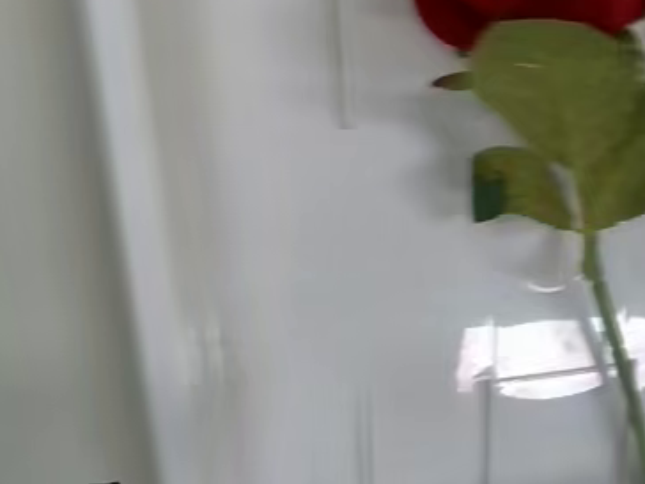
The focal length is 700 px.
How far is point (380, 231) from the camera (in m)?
0.24
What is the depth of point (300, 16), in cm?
22.1
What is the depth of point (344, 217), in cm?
24.3
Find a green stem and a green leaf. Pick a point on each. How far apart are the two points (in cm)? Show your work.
Green stem: at (594, 273), depth ≈ 25.6 cm
Green leaf: at (523, 183), depth ≈ 22.0 cm
Difference in the image plane ≈ 4.8 cm
Depth difference = 25.6 - 22.0 = 3.6 cm
Distance = √(difference in the image plane² + depth difference²) = √(4.8² + 3.6²) = 6.0 cm
